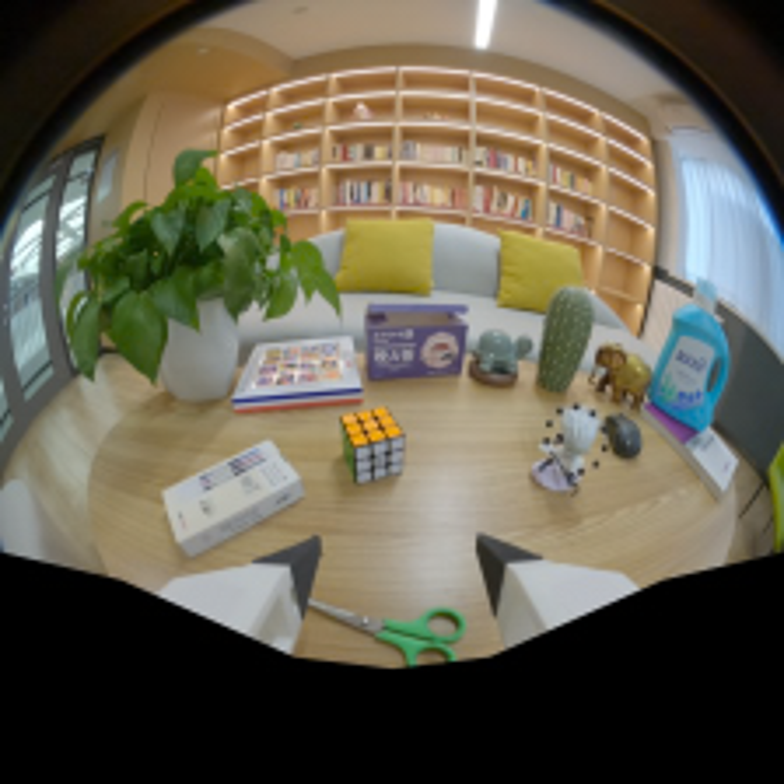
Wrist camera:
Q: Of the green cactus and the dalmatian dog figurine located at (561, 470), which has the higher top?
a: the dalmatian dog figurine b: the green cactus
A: b
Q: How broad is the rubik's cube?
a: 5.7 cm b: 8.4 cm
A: a
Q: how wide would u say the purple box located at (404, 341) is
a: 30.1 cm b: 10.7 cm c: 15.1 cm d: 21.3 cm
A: c
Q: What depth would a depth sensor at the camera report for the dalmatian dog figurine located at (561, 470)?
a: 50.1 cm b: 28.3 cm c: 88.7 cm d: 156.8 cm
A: b
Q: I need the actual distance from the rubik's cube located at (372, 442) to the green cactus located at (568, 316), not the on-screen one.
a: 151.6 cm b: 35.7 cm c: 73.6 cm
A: b
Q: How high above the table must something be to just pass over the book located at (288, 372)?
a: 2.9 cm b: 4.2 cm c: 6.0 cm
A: a
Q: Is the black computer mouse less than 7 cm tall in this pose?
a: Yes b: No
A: a
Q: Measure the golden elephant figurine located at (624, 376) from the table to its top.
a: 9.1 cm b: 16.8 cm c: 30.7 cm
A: a
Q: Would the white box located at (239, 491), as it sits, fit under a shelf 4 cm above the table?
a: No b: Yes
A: b
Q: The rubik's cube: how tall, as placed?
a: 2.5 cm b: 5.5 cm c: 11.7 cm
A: b
